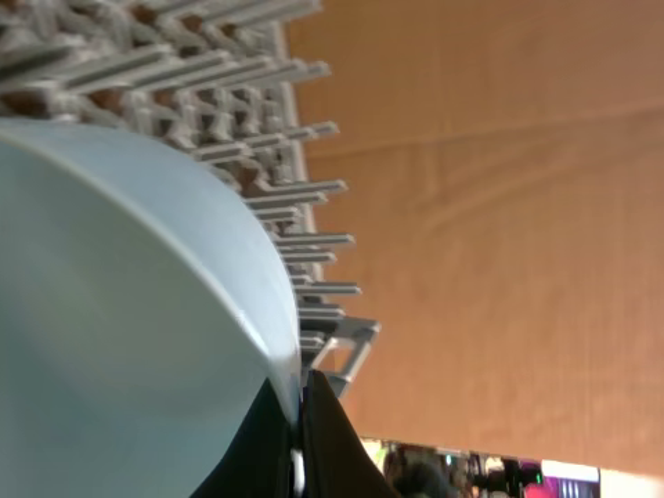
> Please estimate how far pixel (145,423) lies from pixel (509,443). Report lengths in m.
0.57
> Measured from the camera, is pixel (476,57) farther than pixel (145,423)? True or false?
True.
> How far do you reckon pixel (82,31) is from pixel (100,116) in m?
0.05
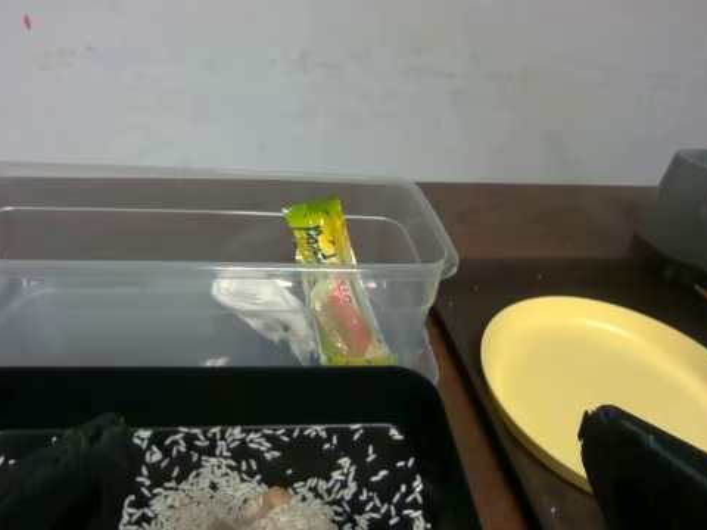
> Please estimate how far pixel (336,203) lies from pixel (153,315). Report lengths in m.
0.15
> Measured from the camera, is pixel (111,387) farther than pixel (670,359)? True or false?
False.
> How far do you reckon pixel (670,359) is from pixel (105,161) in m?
0.60
